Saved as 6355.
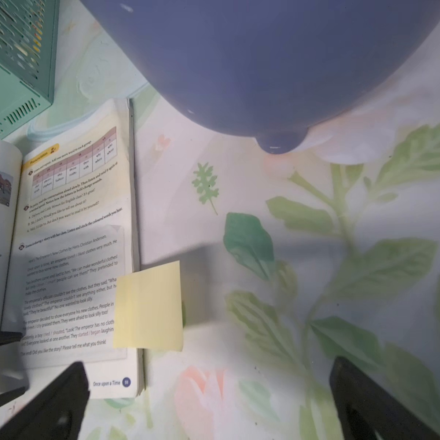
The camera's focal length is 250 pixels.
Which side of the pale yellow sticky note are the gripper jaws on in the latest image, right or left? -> Right.
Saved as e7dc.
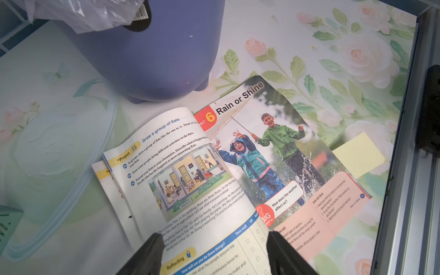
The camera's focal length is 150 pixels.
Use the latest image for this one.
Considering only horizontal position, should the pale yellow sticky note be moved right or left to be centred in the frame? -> Left.
